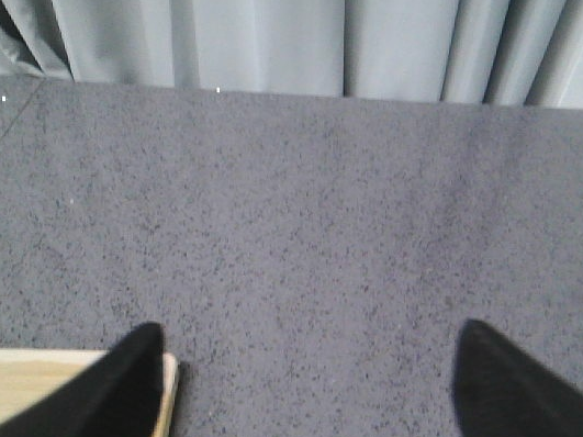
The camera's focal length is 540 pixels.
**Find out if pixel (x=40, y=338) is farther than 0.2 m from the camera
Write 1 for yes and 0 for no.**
1

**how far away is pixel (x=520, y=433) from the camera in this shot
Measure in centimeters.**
Somewhere near 8.7 cm.

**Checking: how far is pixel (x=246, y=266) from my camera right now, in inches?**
Its depth is about 16.4 in.

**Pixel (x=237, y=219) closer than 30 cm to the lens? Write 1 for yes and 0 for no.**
0

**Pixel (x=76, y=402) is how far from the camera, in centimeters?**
Its depth is about 8.3 cm.

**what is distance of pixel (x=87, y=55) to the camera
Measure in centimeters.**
Roughly 58.1 cm from the viewpoint.

